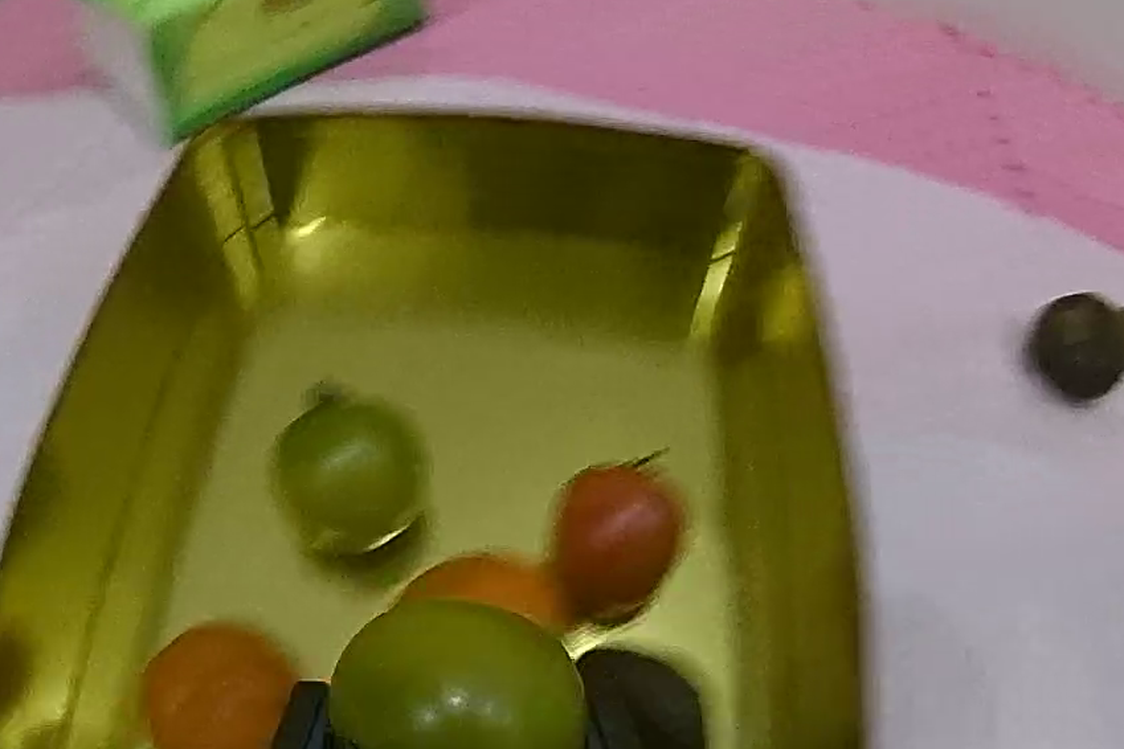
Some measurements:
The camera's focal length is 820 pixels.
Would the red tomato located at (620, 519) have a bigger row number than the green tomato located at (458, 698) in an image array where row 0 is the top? no
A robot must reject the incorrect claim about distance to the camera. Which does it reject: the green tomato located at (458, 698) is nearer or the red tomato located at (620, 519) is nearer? the red tomato is nearer
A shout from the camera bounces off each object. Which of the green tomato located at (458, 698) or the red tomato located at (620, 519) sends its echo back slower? the red tomato
